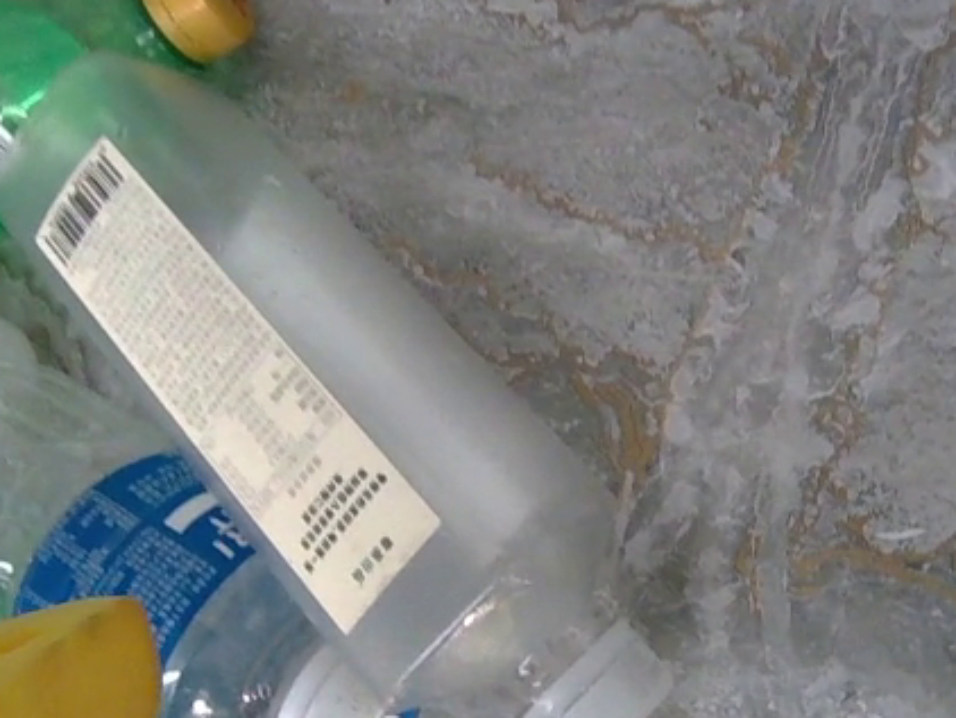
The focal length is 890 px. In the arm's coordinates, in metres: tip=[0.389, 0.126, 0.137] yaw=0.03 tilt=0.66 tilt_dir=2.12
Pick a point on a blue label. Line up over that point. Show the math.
Blue label: pixel (146, 537)
Going straight down, the gripper lands at: (780, 508)
Error right in the image ≈ -0.133 m
Error up in the image ≈ -0.003 m
Image right, in the arm's axes = (cos(yaw), sin(yaw)) = (cos(0.03), sin(0.03)) = (1.000, 0.030)
Image up, in the arm's axes = (-sin(yaw), cos(yaw)) = (-0.030, 1.000)
Move = error right × image right + error up × image up = -0.133 × (1.000, 0.030) + (-0.003) × (-0.030, 1.000) = (-0.133, -0.007) m
New position = tip + move = (0.389, 0.126) + (-0.133, -0.007) = (0.256, 0.119) m
Length of the move = √((-0.133)² + (-0.007)²) = 0.133 m
Lined up before moving (within 0.02 m)? 0.133 ≥ 0.02, so no
